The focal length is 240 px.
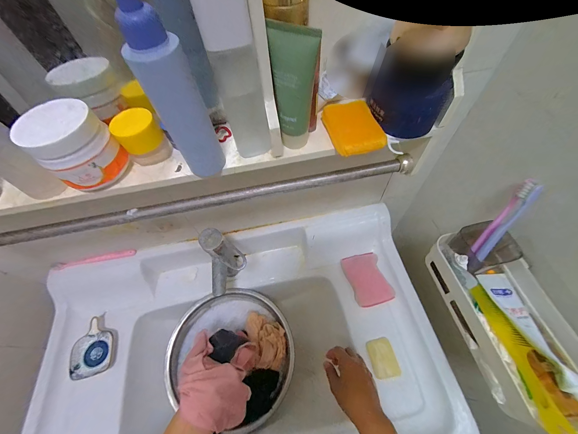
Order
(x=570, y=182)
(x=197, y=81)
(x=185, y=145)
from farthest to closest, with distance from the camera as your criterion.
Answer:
(x=570, y=182) → (x=185, y=145) → (x=197, y=81)

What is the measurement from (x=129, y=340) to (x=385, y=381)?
0.562 meters

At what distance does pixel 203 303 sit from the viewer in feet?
1.955

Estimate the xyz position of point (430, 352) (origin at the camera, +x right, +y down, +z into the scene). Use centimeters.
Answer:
(27.9, 26.6, 48.1)

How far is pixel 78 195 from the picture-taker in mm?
283

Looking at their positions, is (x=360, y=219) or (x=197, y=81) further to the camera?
(x=360, y=219)

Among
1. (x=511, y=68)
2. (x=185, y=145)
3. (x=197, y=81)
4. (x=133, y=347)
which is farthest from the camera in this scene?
(x=133, y=347)

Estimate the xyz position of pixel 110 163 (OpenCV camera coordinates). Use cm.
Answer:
(-19.4, -5.8, 26.5)

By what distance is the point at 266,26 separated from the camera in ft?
0.664

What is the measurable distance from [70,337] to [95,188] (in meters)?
0.480

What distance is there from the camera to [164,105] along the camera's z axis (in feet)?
0.698

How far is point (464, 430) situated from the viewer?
412 mm

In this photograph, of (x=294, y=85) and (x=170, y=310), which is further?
(x=170, y=310)

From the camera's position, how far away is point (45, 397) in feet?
1.572

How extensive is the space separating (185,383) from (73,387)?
0.329m

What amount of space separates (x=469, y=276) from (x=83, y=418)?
745mm

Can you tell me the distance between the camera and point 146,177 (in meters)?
0.292

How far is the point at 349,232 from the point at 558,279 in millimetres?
346

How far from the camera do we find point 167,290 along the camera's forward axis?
1.993 feet

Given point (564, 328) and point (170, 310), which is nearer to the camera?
point (564, 328)

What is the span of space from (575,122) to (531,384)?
0.326m

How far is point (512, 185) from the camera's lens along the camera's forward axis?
1.220 feet

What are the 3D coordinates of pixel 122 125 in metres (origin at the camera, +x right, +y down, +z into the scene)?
(-0.178, -0.097, 0.261)
